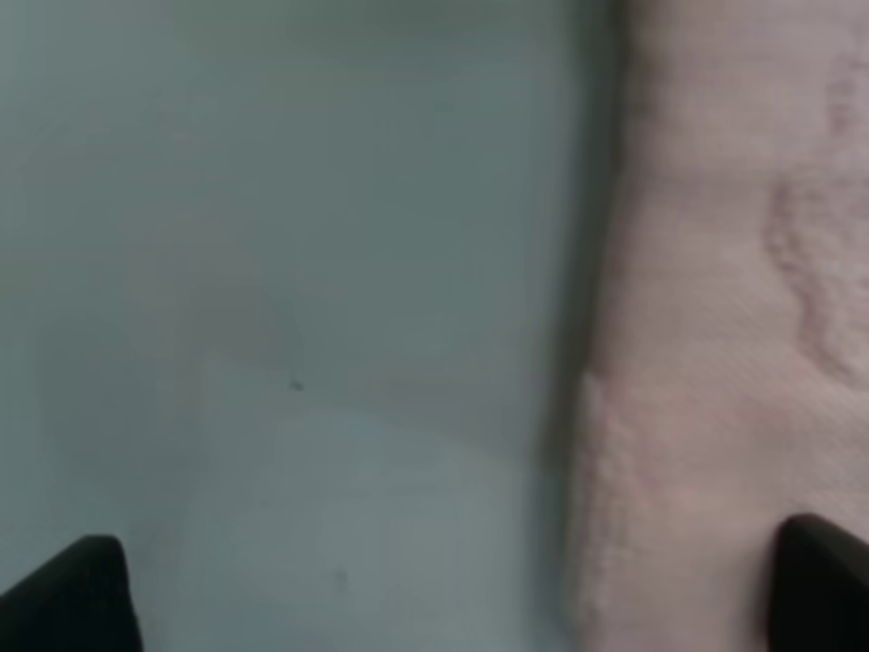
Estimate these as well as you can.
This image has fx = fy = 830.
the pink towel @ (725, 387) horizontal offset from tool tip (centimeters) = right: 3.5
